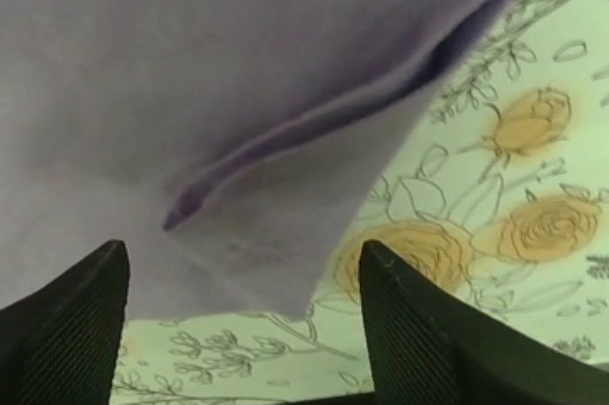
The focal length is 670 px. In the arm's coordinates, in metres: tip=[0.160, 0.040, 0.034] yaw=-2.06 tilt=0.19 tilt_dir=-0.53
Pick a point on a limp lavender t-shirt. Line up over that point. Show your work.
Limp lavender t-shirt: at (41, 9)
Going straight down, the gripper lands at: (242, 204)
Gap right in the image ≈ -0.041 m
Gap up in the image ≈ 0.047 m
Image right, in the arm's axes = (cos(yaw), sin(yaw)) = (cos(-2.06), sin(-2.06)) = (-0.470, -0.883)
Image up, in the arm's axes = (-sin(yaw), cos(yaw)) = (0.883, -0.470)
Move = gap right * image right + gap up * image up = -0.041 * (-0.470, -0.883) + 0.047 * (0.883, -0.470) = (0.061, 0.014) m
New position = tip + move = (0.160, 0.040) + (0.061, 0.014) = (0.221, 0.054) m
Length of the move = sqrt(0.061^2 + 0.014^2) = 0.063 m
Lined up already (within 0.02 m)? 0.063 >= 0.02, so no
